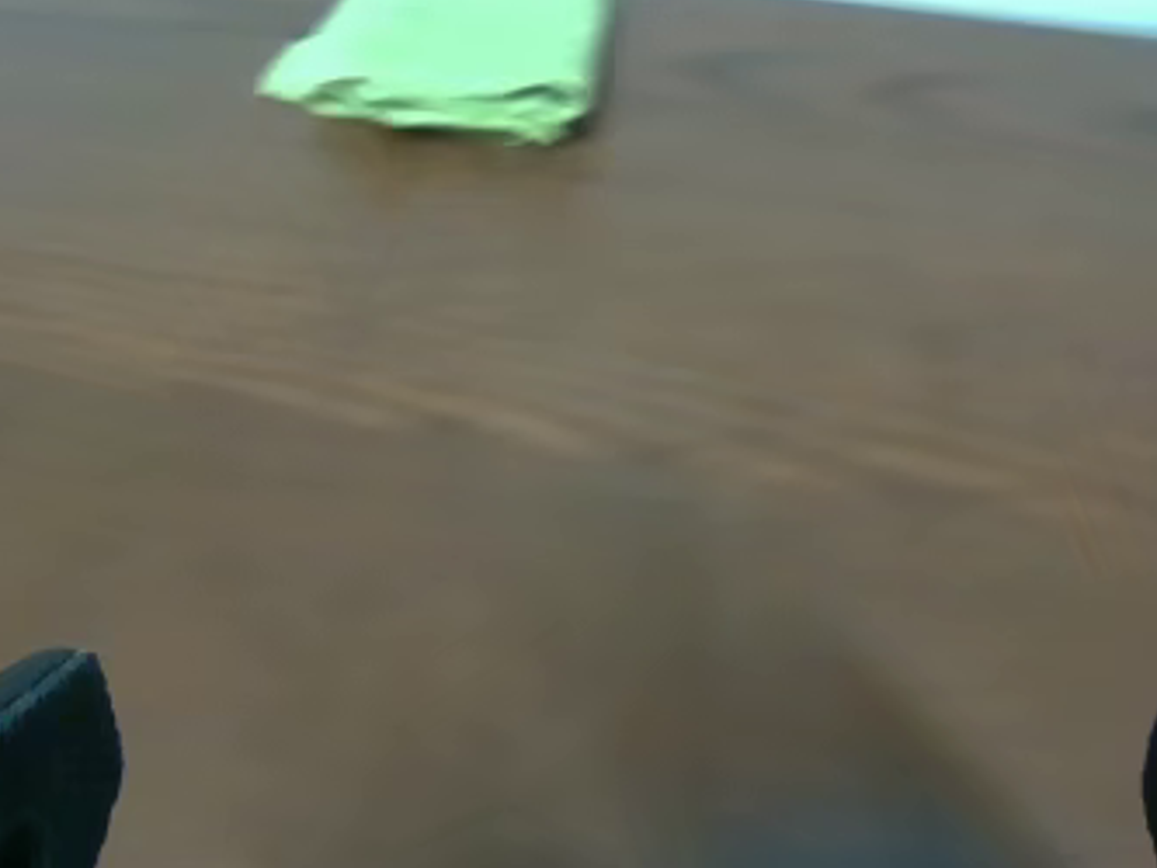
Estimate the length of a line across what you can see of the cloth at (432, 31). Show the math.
Physical size ≈ 11.5 cm
Opposite edges: (329, 19), (594, 51)
Apparent size = √((594 - 329)² + (51 - 19)²) = 267 px
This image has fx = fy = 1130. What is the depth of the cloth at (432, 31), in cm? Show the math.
Distance = focal length × physical size / apparent size = 1130 × 11.5 / 267 = 48.7 cm
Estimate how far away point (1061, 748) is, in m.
0.27
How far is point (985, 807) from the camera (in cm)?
25.4
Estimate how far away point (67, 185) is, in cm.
42.2
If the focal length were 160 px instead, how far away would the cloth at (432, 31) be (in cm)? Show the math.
Distance = focal length × physical size / apparent size = 160 × 11.5 / 267 = 6.9 cm
